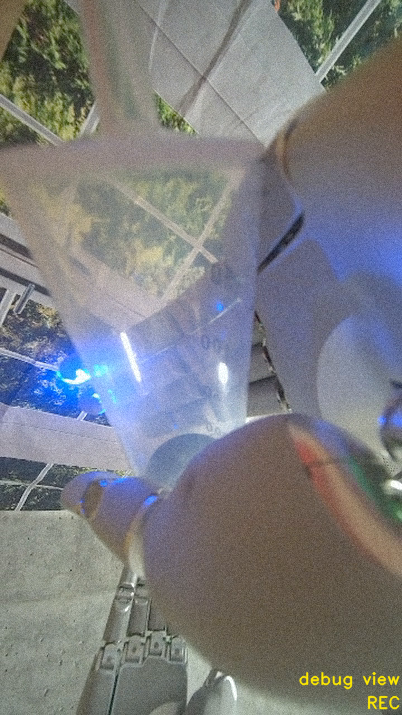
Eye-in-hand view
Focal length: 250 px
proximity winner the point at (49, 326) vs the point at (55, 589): point at (49, 326)
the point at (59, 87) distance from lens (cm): 30
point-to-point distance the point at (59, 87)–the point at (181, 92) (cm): 13
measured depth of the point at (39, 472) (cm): 62
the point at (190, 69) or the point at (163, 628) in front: point at (163, 628)
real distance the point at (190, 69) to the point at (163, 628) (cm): 65
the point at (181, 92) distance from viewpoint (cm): 32
